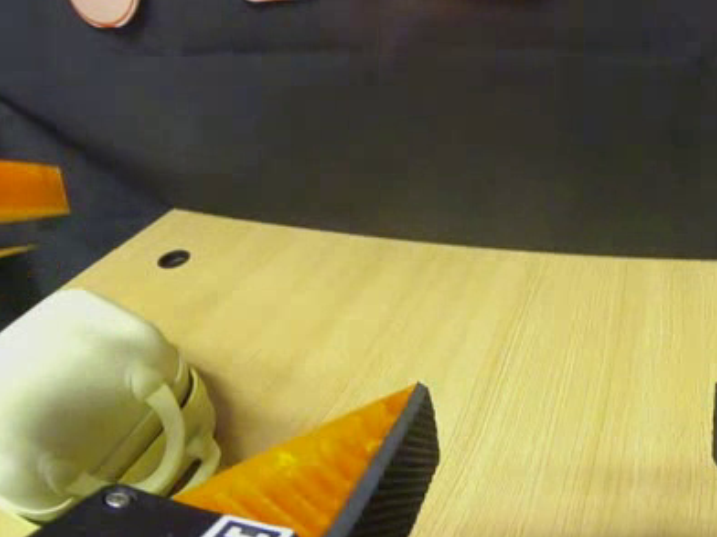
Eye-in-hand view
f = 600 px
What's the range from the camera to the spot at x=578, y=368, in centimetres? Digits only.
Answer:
52.2
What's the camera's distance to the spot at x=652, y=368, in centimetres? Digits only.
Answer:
49.2
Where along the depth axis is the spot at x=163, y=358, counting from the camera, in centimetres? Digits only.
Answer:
47.2
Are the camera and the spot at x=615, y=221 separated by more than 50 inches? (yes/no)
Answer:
no
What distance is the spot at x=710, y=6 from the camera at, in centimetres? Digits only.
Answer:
38.1
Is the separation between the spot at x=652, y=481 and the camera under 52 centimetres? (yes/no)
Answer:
yes
